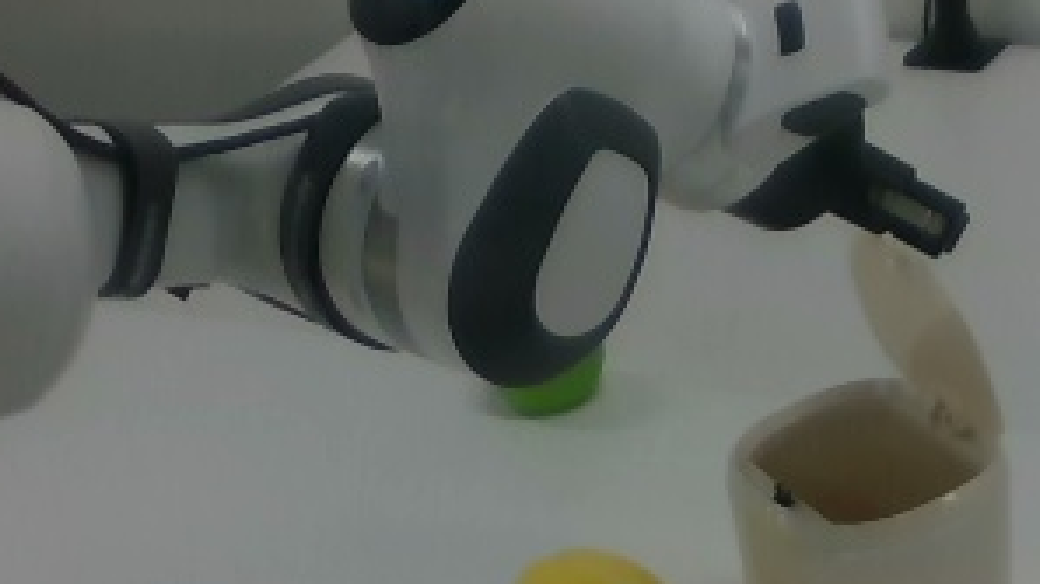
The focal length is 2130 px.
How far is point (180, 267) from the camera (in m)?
0.80
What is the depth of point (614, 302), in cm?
78.6
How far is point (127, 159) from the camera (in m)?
0.76
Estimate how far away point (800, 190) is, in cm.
88.1
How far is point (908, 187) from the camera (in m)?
0.95
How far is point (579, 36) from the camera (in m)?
0.75
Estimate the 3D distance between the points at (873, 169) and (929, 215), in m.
0.03
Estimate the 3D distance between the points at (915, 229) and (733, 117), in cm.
13.7
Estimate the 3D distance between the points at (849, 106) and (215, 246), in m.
0.25
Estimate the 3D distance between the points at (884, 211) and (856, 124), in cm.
4.3
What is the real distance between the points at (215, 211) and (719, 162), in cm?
19.5
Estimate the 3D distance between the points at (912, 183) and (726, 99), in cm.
16.7
